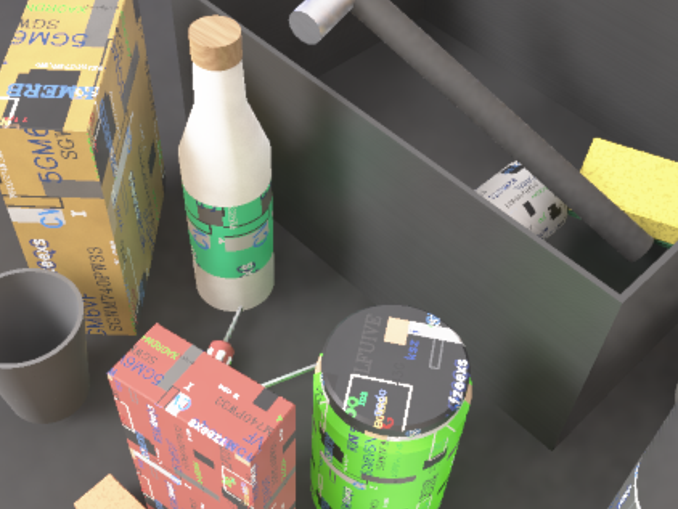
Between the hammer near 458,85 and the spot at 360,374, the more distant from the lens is the hammer near 458,85.
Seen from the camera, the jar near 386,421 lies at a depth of 0.448 metres.
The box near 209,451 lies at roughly 0.432 metres from the camera.
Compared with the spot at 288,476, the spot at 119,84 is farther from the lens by 0.096 metres.
